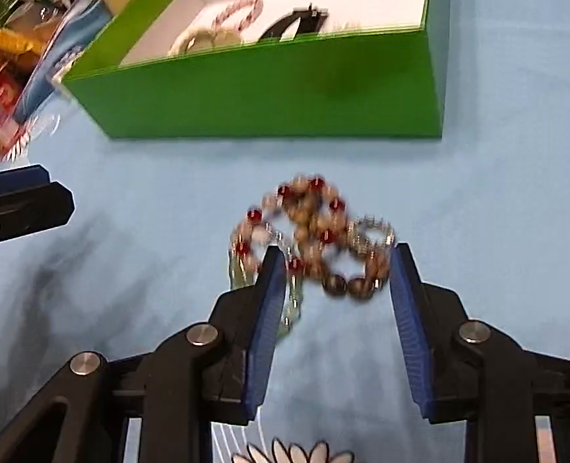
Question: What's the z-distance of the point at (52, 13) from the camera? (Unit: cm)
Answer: approx. 46.0 centimeters

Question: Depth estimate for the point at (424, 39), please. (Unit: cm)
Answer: approx. 15.1 centimeters

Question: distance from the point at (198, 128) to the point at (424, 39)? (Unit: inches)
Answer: approx. 6.5 inches

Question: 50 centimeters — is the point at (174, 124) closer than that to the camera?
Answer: yes

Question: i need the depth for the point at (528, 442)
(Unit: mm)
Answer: approx. 50 millimeters

